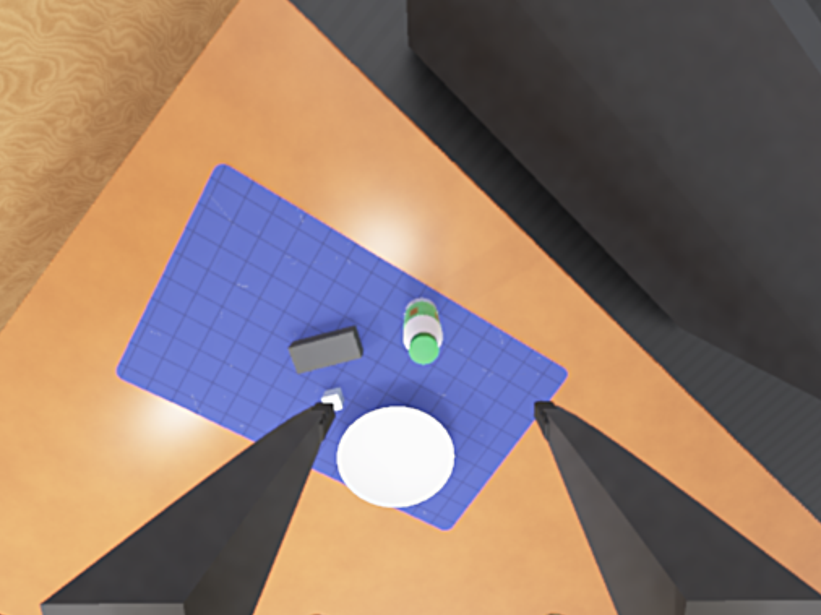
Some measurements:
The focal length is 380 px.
Query: Looking through the wrist camera, do I go up or down to face the bowl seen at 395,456 head-on?
Result: Nudge it down.
Query: Measure the sideways offset of the bottle from the jaws.
Result: Roughly 12 millimetres left.
Query: Give the distance from the end effector fingertips to pixel 208,266.
Result: Estimated at 428 millimetres.
Query: If I'm looking through this camera, how far away is the bowl?
Result: Approximately 539 millimetres.
Query: Along the gripper's pointing direction, how far is the fingertip plane from the cube seen at 335,396?
Result: About 323 millimetres.
Query: On which side, left or right, of the fingers is the block seen at 326,349?
Result: Going by the photo, left.
Query: What movement along the gripper's own three axes takes its tips to pixel 210,107?
Result: Shift 251 millimetres left, 191 millimetres up and 319 millimetres forward.
